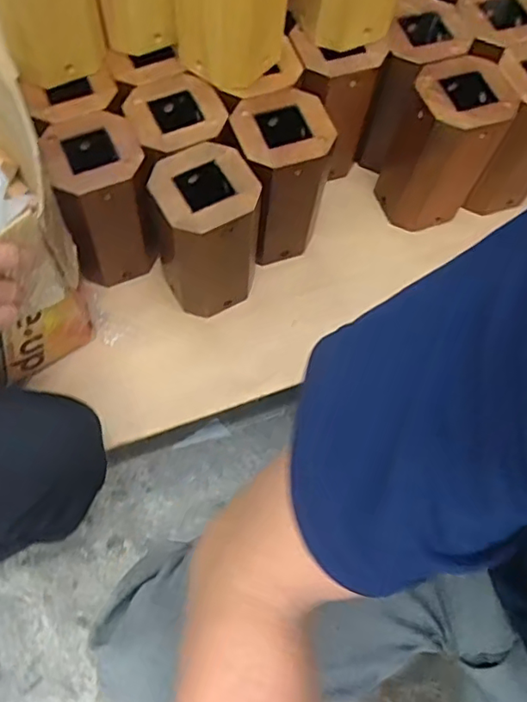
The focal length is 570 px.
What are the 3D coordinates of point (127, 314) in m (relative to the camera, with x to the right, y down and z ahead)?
(-0.170, -0.044, 0.688)

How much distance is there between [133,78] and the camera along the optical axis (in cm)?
62.6

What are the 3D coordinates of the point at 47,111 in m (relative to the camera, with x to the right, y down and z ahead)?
(-0.232, -0.255, 0.596)

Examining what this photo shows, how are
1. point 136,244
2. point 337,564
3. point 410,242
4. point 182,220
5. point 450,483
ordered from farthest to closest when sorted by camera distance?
point 410,242, point 136,244, point 182,220, point 337,564, point 450,483

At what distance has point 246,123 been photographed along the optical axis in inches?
23.45

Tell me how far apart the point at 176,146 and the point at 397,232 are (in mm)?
328

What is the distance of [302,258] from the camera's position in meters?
0.723

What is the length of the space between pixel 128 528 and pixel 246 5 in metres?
0.587

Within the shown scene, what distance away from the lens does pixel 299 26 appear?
647 mm

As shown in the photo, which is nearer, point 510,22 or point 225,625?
point 225,625

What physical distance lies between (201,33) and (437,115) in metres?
0.262

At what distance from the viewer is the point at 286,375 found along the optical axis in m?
0.668

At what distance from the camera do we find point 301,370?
66.5 cm

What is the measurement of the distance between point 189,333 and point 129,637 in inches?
16.82

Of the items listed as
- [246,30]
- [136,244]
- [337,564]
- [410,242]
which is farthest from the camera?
[410,242]

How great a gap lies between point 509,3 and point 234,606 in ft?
2.469

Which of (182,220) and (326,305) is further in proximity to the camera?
(326,305)

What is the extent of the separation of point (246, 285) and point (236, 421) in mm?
191

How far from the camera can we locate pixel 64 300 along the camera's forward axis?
56.7 centimetres

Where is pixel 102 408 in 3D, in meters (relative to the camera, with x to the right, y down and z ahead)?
(-0.188, 0.067, 0.640)

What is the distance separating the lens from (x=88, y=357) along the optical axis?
2.187ft

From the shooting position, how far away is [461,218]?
0.774m
